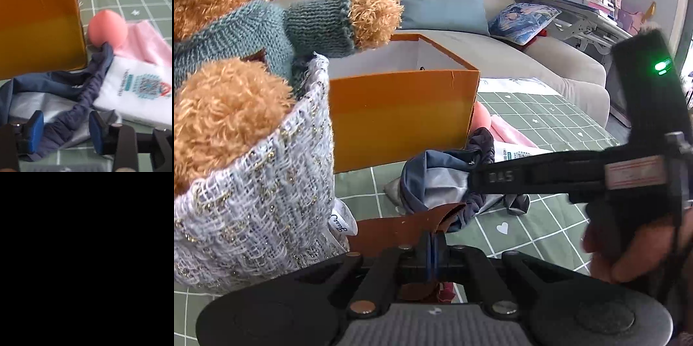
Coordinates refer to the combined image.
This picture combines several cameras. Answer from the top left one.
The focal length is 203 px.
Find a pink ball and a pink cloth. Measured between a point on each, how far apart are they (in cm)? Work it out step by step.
Pink ball: at (107, 30), depth: about 23.5 cm
Pink cloth: at (151, 45), depth: about 24.2 cm
Gap across the image: about 6.2 cm
Depth gap = 24.2 - 23.5 = 0.7 cm
Total distance = sqrt(gap across the image^2 + depth gap^2) = sqrt(6.2^2 + 0.7^2) = 6.2 cm
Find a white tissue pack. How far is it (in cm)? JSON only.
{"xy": [148, 93], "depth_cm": 18.3}
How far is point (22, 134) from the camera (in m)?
0.10
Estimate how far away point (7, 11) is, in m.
0.18
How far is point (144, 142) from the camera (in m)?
0.09
